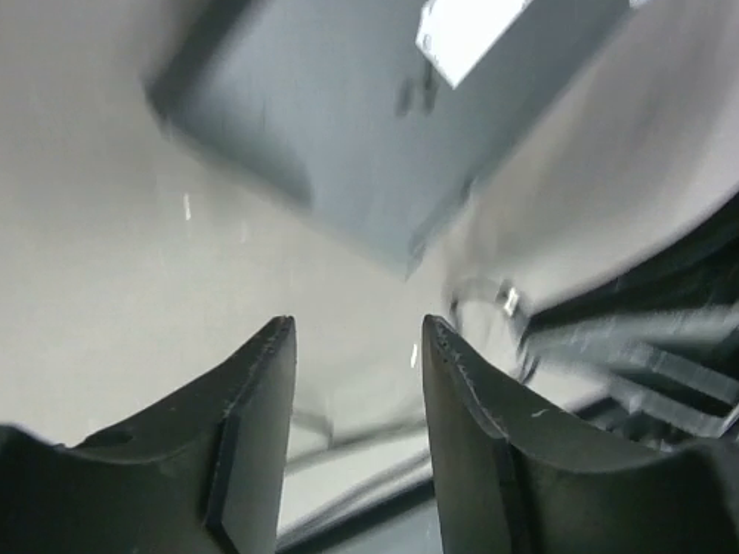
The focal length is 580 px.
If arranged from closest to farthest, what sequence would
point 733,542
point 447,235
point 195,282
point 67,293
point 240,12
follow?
point 733,542, point 240,12, point 67,293, point 195,282, point 447,235

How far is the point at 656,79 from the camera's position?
243 millimetres

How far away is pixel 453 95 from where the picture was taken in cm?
16.3

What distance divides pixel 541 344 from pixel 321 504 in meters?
0.160

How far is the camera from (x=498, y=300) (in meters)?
0.285

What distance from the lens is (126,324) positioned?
0.186 m

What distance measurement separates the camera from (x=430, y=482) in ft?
1.228

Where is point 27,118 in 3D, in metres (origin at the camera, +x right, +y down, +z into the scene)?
(-0.083, -0.038, 0.135)

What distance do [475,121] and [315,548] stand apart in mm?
285

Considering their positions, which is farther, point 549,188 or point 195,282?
point 549,188

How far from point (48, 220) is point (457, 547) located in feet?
0.430

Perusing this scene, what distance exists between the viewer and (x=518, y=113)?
180mm

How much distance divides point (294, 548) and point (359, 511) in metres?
0.043

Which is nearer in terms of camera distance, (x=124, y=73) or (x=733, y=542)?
(x=733, y=542)

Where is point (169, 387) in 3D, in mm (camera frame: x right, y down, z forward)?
(-74, 41, 212)

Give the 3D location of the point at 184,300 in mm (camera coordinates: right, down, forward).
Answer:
(-62, 8, 192)

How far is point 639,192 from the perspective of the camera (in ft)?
0.948

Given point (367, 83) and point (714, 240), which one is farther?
point (714, 240)

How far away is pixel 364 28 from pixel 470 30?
0.032m

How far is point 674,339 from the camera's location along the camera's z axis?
214 mm

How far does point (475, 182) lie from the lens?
189 mm

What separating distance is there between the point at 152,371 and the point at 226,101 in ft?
0.370

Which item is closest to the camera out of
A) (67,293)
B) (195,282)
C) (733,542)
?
(733,542)
